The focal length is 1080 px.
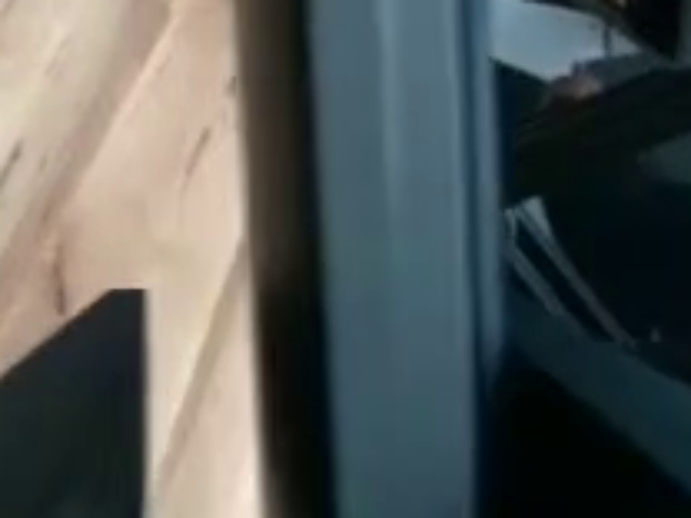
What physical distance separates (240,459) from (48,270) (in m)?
0.124

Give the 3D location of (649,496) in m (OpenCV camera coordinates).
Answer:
(0.018, 0.014, 0.070)

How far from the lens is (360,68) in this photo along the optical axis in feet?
0.234

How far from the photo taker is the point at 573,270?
85.6 cm

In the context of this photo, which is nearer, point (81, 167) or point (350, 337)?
point (350, 337)

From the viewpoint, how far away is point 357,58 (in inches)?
2.81

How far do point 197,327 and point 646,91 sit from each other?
1.067ft

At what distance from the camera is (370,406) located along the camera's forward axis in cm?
7.4

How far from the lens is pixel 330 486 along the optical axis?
75mm

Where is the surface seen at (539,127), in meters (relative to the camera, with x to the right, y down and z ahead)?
(0.120, -0.084, 0.696)

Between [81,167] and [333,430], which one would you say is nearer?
[333,430]

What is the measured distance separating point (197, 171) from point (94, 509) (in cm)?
45.5

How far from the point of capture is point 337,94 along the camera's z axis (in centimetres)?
7.1

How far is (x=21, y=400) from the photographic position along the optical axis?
7.6 centimetres

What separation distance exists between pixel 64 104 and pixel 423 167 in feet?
1.327

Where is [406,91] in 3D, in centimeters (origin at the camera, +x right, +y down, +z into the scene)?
(0.4, -1.1, 7.2)

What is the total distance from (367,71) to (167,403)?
0.389 metres

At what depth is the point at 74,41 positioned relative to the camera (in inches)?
18.67

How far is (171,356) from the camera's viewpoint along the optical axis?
458 mm

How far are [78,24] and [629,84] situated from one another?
0.344 m
